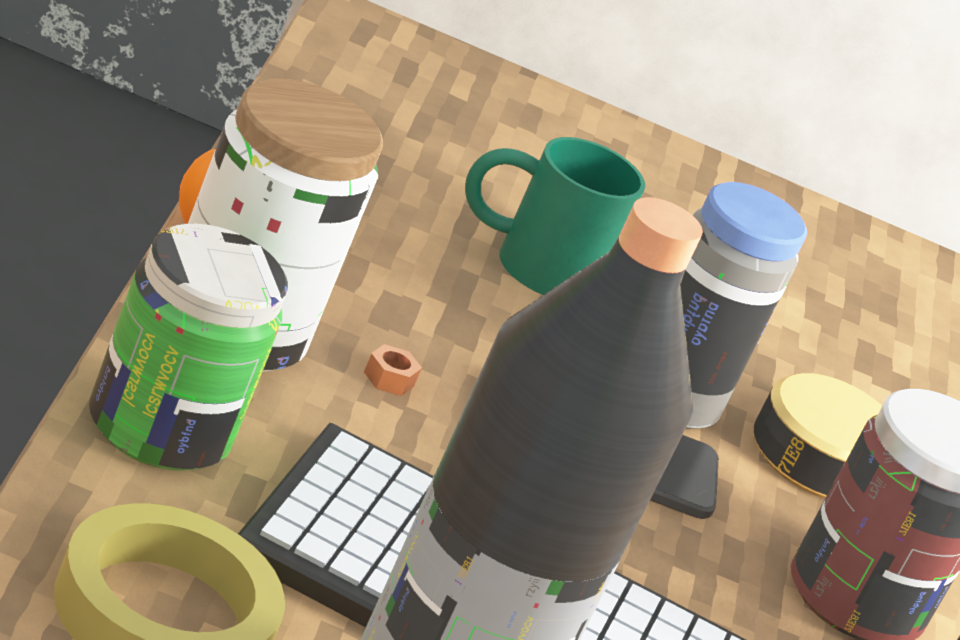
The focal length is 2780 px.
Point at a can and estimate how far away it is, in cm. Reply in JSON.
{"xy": [811, 428], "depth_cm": 159.5}
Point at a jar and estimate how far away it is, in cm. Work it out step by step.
Pixel: (189, 347)
Edges: (142, 462), (234, 232)
Size in pixels = √((234 − 142)² + (462 − 232)²) = 248 px
Real size ≈ 12.4 cm
Depth = focal length × real size / size in pixels = 2780 × 12.4 / 248 = 139.0 cm
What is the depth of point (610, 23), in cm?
191.1
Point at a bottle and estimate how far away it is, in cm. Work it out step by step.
Pixel: (554, 451)
Edges: (468, 399), (657, 484)
Size in pixels = √((657 − 468)² + (484 − 399)²) = 207 px
Real size ≈ 8.7 cm
Depth = focal length × real size / size in pixels = 2780 × 8.7 / 207 = 116.8 cm
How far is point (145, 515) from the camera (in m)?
1.319
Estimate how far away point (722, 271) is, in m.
1.551
